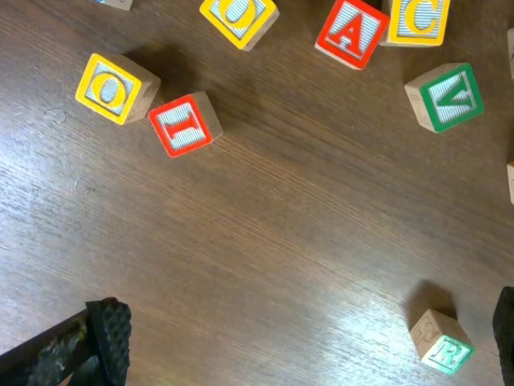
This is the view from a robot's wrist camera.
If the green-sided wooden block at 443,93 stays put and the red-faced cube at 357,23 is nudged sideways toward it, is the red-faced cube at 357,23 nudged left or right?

right

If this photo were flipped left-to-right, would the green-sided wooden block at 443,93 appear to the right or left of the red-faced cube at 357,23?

left

